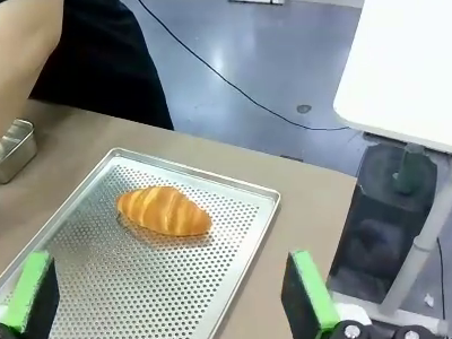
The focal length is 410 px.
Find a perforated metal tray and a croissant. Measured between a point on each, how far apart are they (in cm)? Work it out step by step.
Perforated metal tray: at (147, 296), depth ≈ 49.5 cm
Croissant: at (162, 209), depth ≈ 54.5 cm
Offset across the image ≈ 10.7 cm
Depth offset = 54.5 − 49.5 = 5.0 cm
Distance = √(offset across the image² + depth offset²) = √(10.7² + 5.0²) = 11.8 cm
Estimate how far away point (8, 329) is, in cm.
9.2
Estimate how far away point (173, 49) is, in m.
2.867
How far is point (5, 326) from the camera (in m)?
0.093
